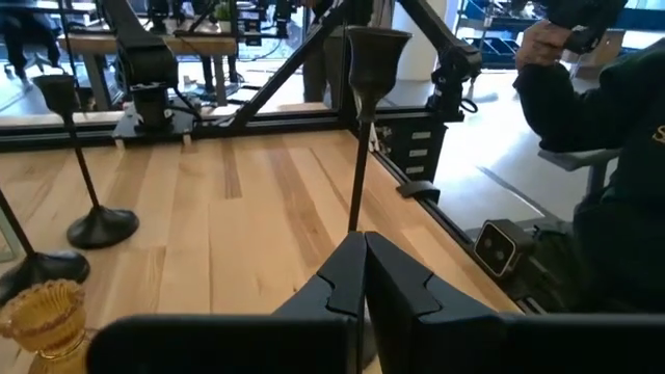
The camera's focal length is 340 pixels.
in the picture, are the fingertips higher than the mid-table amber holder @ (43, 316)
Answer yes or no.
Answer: Yes.
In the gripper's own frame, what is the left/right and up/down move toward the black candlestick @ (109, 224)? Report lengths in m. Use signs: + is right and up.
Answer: -0.270, -0.112
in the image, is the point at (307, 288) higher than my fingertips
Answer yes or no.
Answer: No.
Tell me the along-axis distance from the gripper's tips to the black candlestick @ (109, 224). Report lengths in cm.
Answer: 24.9
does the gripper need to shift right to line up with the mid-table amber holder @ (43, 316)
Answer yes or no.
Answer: No.
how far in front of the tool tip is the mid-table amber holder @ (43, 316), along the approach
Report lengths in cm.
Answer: 6.0
